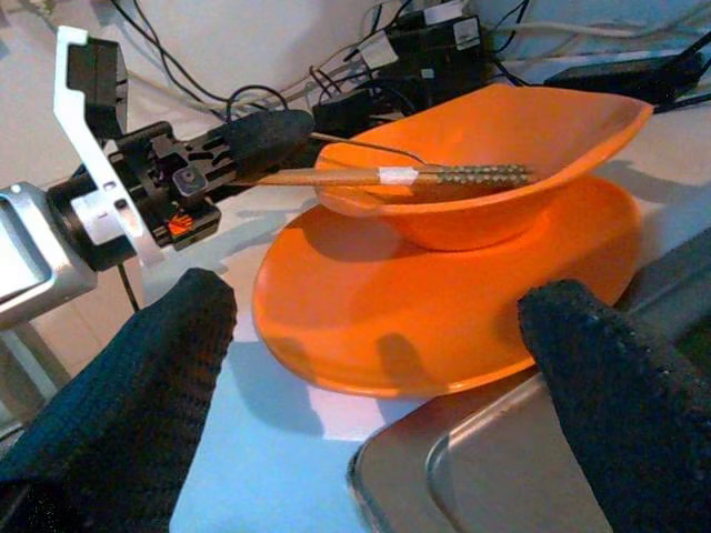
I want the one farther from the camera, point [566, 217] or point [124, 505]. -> point [566, 217]
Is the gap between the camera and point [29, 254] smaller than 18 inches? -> yes
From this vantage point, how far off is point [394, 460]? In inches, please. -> 6
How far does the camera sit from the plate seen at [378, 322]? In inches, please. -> 9
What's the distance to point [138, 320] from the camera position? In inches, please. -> 3
